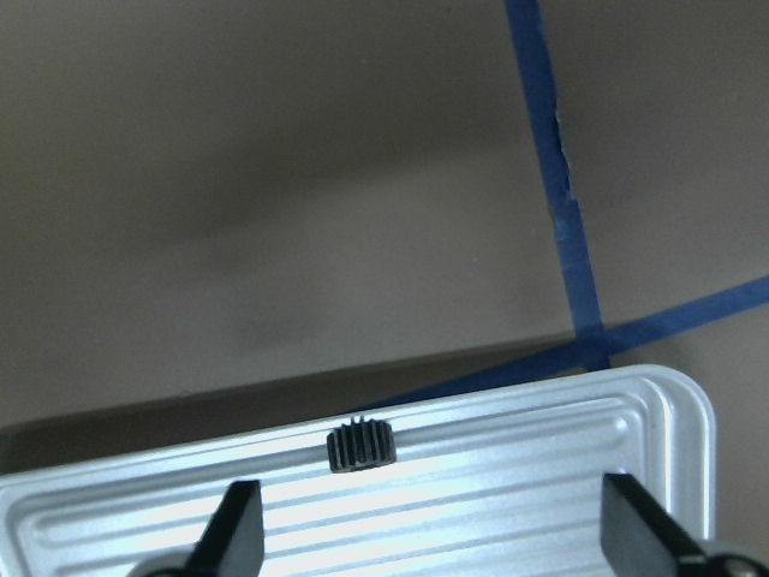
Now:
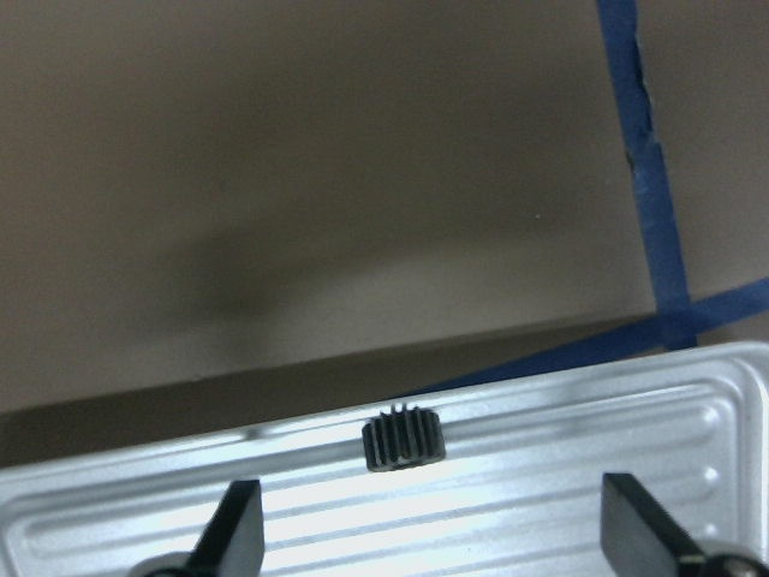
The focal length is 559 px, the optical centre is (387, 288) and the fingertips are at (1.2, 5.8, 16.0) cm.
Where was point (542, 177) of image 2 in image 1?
[479, 227]
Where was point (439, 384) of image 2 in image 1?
[390, 399]
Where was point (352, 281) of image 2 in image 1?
[321, 311]
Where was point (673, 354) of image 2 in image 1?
[590, 374]
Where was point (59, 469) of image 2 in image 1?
[67, 472]
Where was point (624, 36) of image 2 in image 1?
[546, 113]
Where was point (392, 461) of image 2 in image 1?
[351, 465]
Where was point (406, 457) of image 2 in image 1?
[362, 461]
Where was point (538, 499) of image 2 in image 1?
[477, 495]
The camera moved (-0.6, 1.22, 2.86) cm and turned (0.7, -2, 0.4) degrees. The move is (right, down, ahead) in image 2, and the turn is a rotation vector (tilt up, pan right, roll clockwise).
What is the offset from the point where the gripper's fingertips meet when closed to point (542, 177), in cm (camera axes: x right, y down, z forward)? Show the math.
Same point in image 1: (479, 227)
Lens distortion: small
Corrected for the turn = (479, 227) rotated by (-0.7, 2, -0.4) degrees = (499, 233)
Shift in y = 233 - 177 = 56 px
Pixels from centre = 233 - 288 = -55 px
Depth = (focal length * move down - pixels from centre * move ahead) / shift = (559 * 1.22 - (-55) * 2.86) / 56 = (681.98 - (-157.3)) / 56 = 839.28 / 56 = 15.0 cm
Right of the camera = (x - centre x) * depth / focal length = (542 - 387) * 15.0 / 559 = 4.2 cm
Down from the camera = (y - centre y) * depth / focal length = (177 - 288) * 15.0 / 559 = -3.0 cm
From the fingertips = (right, down, depth) - fingertips = (4.2, -3.0, 15.0) - (1.2, 5.8, 16.0) = (3.0, -8.8, -1.0) cm
Between the fingers? no
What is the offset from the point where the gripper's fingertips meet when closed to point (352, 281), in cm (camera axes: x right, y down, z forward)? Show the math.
Same point in image 1: (321, 311)
Lens distortion: small
Corrected for the turn = (321, 311) rotated by (-0.7, 2, -0.4) degrees = (341, 318)
Shift in y = 318 - 281 = 37 px
Pixels from centre = 318 - 288 = 30 px
Depth = (focal length * move down - pixels from centre * move ahead) / shift = (559 * 1.22 - 30 * 2.86) / 37 = (681.98 - 85.8) / 37 = 596.18 / 37 = 16.1 cm
Right of the camera = (x - centre x) * depth / focal length = (352 - 387) * 16.1 / 559 = -1.0 cm
Down from the camera = (y - centre y) * depth / focal length = (281 - 288) * 16.1 / 559 = -0.2 cm
From the fingertips = (right, down, depth) - fingertips = (-1.0, -0.2, 16.1) - (1.2, 5.8, 16.0) = (-2.2, -6.0, 0.1) cm
Between the fingers? no
